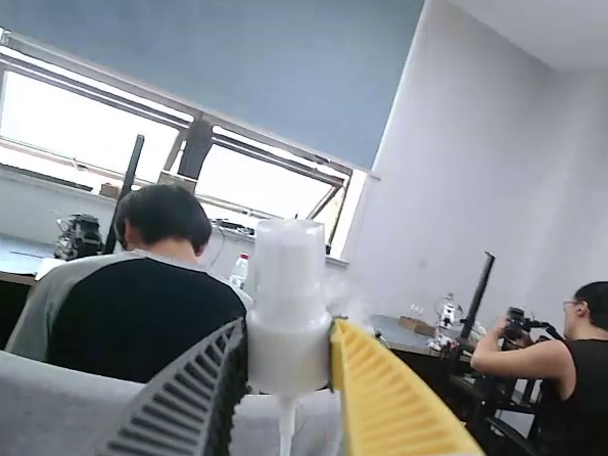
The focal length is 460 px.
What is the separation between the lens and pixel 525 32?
10.201ft

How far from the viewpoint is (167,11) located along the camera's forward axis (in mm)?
2248

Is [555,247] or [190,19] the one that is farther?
[555,247]

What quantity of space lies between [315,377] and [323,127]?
259.9cm

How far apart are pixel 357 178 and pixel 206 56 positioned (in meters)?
1.134

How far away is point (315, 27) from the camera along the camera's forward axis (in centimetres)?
254.0

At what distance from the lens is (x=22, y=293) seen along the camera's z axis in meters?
1.490

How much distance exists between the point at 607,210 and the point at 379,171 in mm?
1537

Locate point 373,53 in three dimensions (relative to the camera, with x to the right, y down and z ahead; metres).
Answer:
(0.400, -1.004, 2.697)

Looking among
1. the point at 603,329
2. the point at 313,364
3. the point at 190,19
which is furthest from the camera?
the point at 190,19

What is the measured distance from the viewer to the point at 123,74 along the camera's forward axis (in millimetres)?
2215

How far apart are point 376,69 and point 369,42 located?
150 millimetres

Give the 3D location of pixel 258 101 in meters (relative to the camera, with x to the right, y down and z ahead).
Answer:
(-0.246, -0.674, 2.478)

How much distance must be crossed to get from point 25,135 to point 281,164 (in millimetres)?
1302

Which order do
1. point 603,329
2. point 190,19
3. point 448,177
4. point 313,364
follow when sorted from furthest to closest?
1. point 448,177
2. point 190,19
3. point 603,329
4. point 313,364

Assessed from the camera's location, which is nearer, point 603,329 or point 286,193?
point 603,329

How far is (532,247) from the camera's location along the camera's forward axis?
3.374 m

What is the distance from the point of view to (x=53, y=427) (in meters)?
0.482

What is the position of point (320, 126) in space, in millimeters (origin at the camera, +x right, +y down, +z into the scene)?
(93, -578, 2637)

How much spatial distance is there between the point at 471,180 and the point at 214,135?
1804 mm

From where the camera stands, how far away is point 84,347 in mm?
702

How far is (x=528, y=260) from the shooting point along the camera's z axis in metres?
3.377

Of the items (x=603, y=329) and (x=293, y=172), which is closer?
(x=603, y=329)
